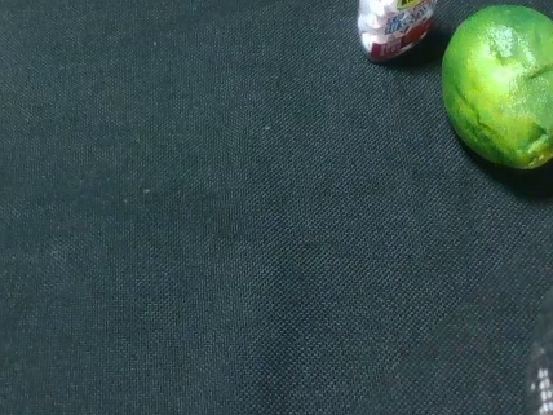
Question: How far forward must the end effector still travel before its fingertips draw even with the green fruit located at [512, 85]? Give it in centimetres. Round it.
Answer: Still 23 cm.

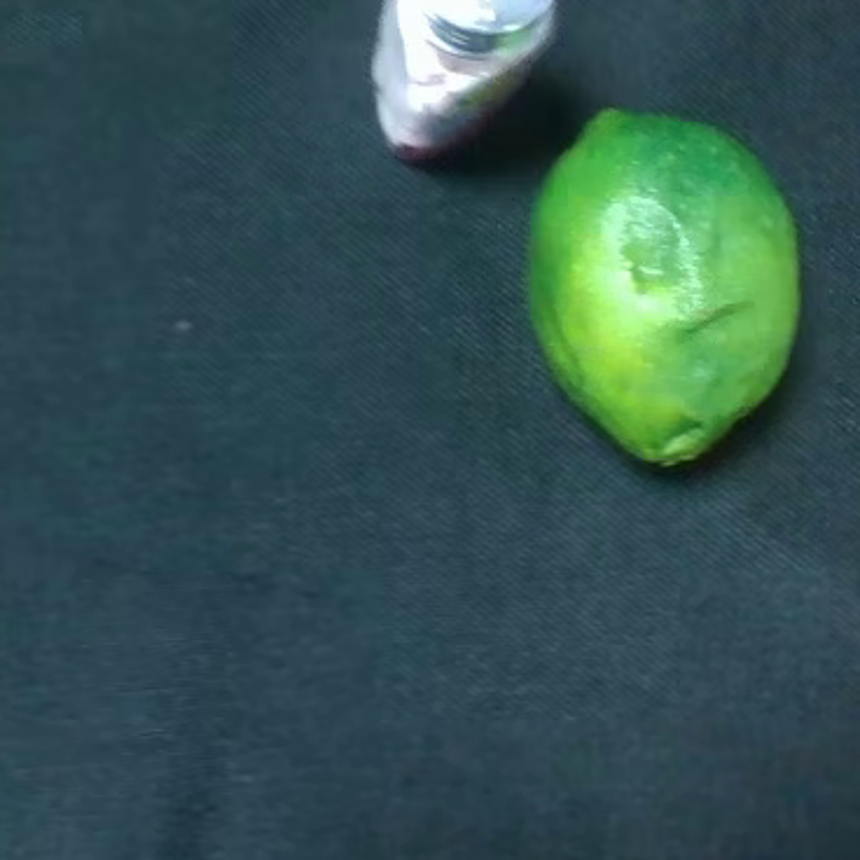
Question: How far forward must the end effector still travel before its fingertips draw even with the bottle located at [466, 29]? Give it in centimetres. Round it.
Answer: Still 21 cm.

